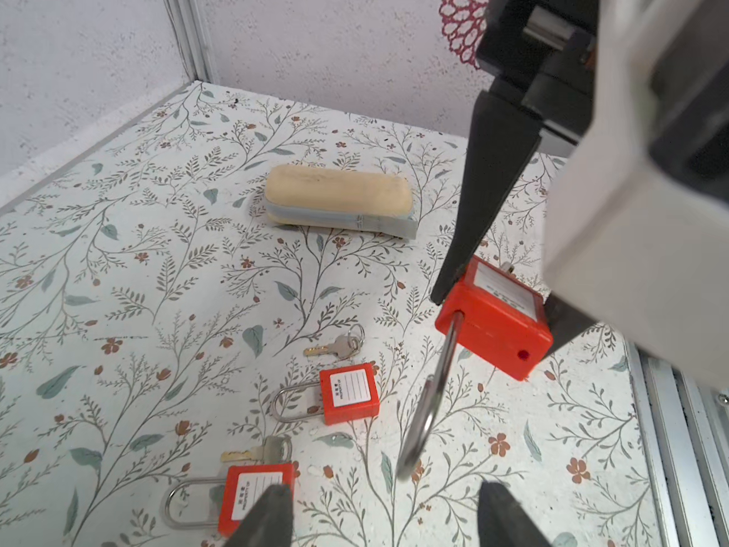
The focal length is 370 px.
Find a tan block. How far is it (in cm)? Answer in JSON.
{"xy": [338, 190], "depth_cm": 43.4}
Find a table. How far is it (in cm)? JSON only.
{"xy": [55, 335], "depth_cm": 34.2}
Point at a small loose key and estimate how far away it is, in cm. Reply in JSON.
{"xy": [336, 344], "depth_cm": 35.3}
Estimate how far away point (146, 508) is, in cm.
26.2
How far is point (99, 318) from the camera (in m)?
0.356
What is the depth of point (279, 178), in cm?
43.6
